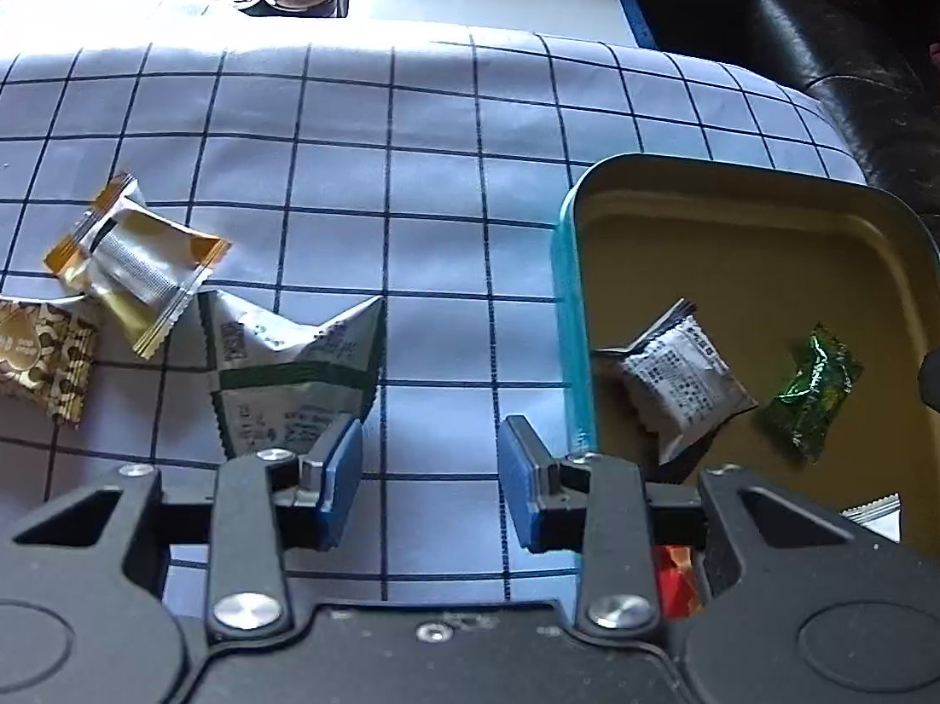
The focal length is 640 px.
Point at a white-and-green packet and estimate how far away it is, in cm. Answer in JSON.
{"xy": [293, 372], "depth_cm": 18.8}
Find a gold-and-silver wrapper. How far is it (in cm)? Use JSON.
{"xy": [141, 263], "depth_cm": 21.8}
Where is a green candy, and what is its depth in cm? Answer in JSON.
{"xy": [810, 383], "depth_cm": 22.7}
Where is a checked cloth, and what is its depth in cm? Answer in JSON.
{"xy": [337, 124], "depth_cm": 27.4}
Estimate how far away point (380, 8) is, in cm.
84.1
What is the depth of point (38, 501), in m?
0.183
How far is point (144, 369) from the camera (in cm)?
21.4
